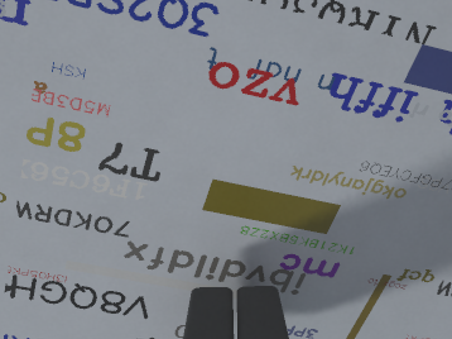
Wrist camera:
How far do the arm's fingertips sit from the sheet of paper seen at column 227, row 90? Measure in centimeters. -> 5.3 centimetres
